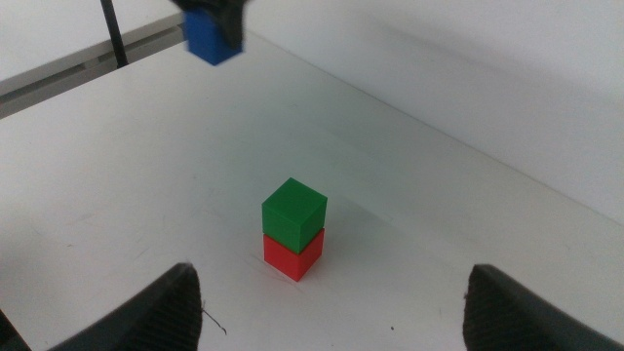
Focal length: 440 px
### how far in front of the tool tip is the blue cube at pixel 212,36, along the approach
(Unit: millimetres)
402

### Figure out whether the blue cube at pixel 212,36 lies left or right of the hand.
left

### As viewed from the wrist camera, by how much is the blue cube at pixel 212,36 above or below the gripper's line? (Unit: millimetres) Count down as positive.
-51

